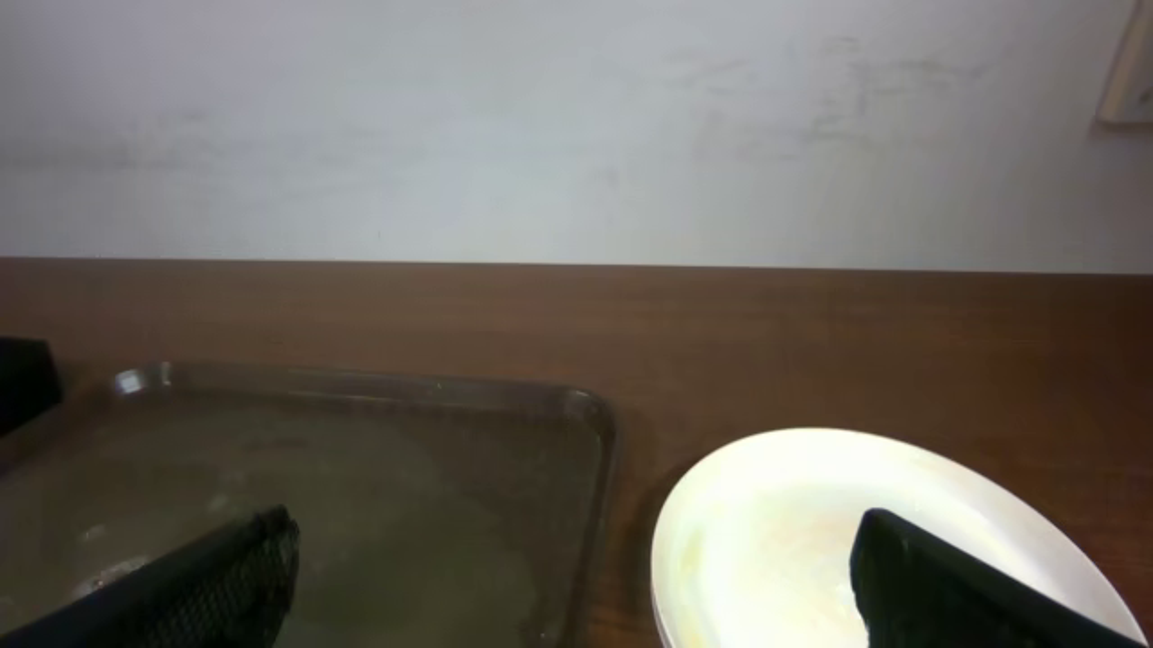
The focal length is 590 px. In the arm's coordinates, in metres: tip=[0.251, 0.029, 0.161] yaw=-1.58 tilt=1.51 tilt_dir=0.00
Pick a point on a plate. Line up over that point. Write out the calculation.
Plate: pixel (766, 504)
Going straight down, the gripper lands: below the picture
Offset right in the picture ~ 0.092 m
Offset up in the picture ~ 0.160 m
Picture right, in the arm's axes = (cos(yaw), sin(yaw)) = (cos(-1.58), sin(-1.58)) = (-0.009, -1.000)
Picture up, in the arm's axes = (-sin(yaw), cos(yaw)) = (1.000, -0.009)
Move = offset right * picture right + offset up * picture up = 0.092 * (-0.009, -1.000) + 0.160 * (1.000, -0.009) = (0.159, -0.093) m
New position = tip + move = (0.251, 0.029) + (0.159, -0.093) = (0.410, -0.064) m
Length of the move = sqrt(0.159**2 + (-0.093)**2) = 0.184 m
Lined up before moving (within 0.02 m)? 0.184 >= 0.02, so no
